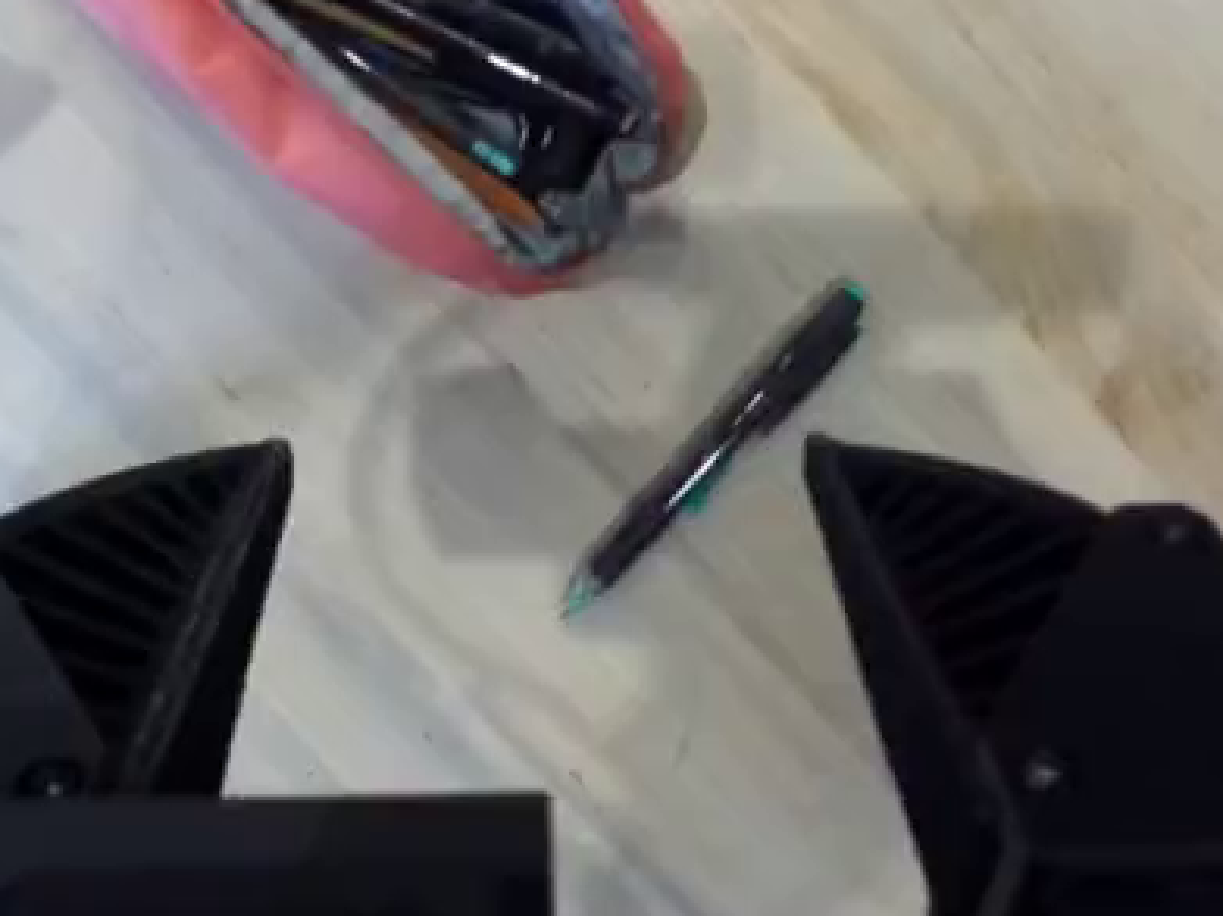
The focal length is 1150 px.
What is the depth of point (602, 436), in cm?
38.6
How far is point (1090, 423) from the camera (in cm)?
37.2
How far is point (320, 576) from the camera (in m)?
0.401
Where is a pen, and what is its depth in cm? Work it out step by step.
Position in the image: (786, 373)
Opposite edges: (564, 617), (862, 292)
Span in the image = √((862 − 564)² + (617 − 292)²) = 441 px
Real span ≈ 14.8 cm
Distance from the camera = focal length × real span ÷ span in the image = 1150 × 14.8 ÷ 441 = 38.6 cm
